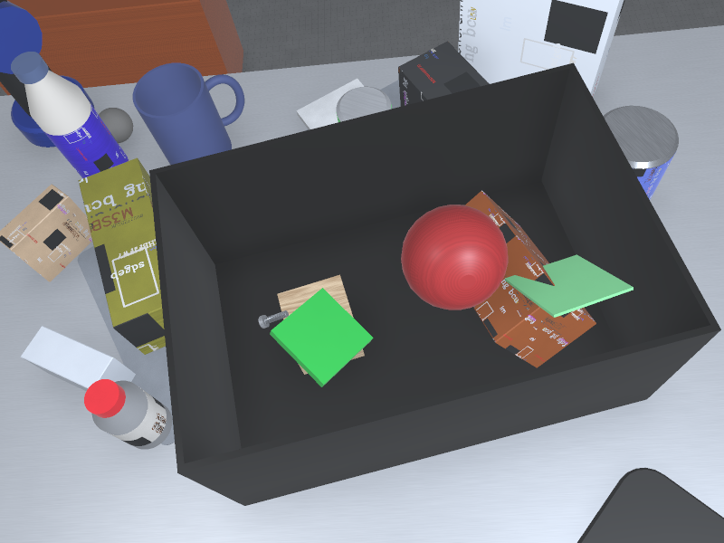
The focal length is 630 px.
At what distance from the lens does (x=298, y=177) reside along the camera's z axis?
59.3cm

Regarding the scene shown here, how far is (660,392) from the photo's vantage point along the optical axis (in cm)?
58.3

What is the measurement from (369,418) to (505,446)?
0.203 meters

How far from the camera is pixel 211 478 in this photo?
45.6 cm

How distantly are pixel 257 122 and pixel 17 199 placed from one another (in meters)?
0.303

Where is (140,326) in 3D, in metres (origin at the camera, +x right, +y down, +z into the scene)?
(-0.211, 0.052, 0.603)

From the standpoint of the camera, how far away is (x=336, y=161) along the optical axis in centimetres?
58.5

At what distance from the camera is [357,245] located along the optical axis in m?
0.683

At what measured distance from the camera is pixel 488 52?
70.4cm

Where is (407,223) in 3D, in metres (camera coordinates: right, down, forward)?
(0.050, -0.052, 0.689)

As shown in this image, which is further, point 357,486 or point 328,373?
point 357,486

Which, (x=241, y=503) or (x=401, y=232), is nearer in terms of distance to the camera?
(x=241, y=503)

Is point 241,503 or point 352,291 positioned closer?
point 241,503

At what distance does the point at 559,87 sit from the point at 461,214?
18.4 centimetres

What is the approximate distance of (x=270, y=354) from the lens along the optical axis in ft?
2.083

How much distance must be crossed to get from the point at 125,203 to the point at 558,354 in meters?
0.459

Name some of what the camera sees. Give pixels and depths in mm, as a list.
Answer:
- tile [570, 286]: 483 mm
- box [73, 360]: 599 mm
- ball [118, 123]: 757 mm

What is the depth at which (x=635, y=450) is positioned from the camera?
56.2cm
